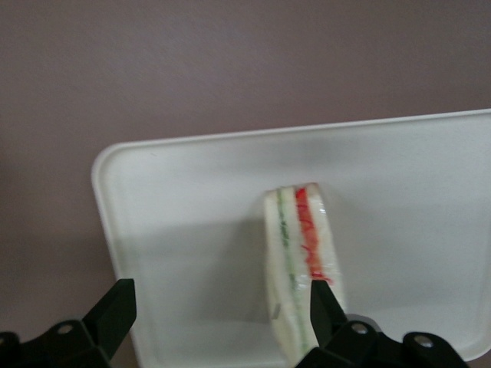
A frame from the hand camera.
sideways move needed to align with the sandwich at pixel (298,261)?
right by 54mm
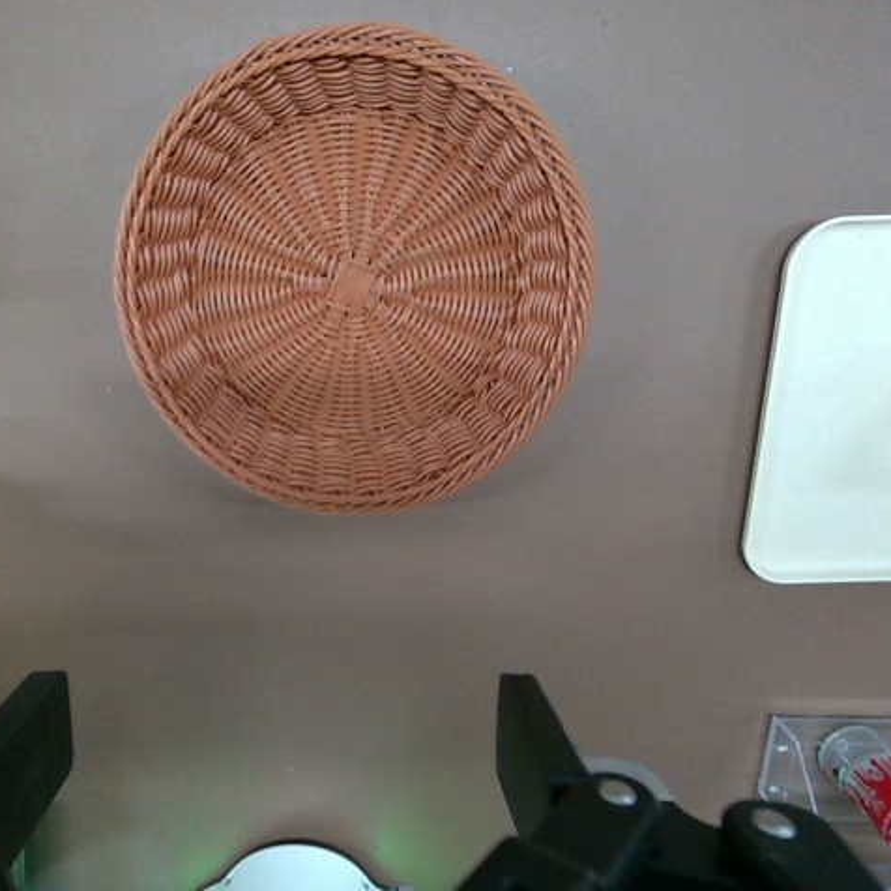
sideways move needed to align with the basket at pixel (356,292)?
right by 23mm
